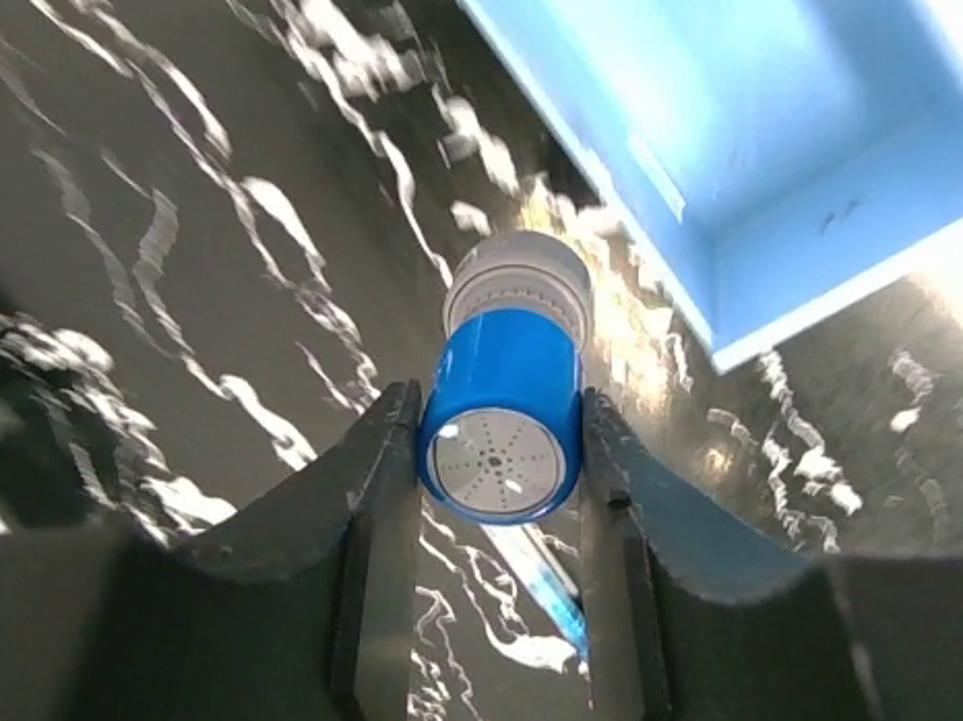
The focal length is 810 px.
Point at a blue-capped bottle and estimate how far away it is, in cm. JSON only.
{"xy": [501, 424], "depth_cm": 12.8}
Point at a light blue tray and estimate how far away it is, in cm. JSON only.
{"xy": [711, 19], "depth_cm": 21.9}
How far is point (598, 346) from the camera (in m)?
0.260
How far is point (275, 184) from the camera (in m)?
0.261
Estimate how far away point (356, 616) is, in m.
0.065
